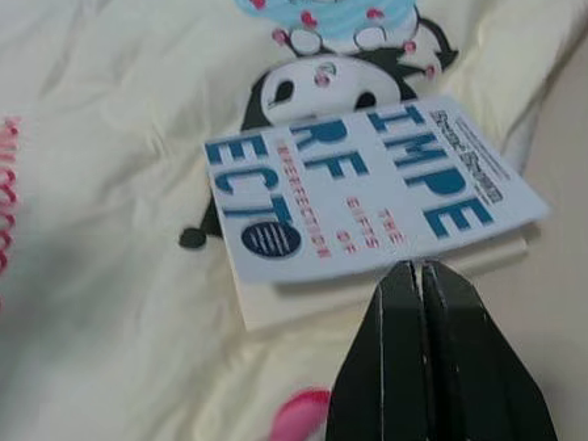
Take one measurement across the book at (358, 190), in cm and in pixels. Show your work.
Real size ~ 19.4 cm
Endpoints: (219, 221), (504, 159)
Apparent size = sqrt((504 - 219)**2 + (221 - 159)**2) = 292 px
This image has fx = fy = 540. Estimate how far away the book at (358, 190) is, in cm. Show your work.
Distance = focal length * real size / apparent size = 540 * 19.4 / 292 = 35.9 cm
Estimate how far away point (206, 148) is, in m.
0.368
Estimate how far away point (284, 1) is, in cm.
42.4
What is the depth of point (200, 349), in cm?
31.2
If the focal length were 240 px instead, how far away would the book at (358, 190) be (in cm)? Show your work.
Distance = focal length * real size / apparent size = 240 * 19.4 / 292 = 15.9 cm
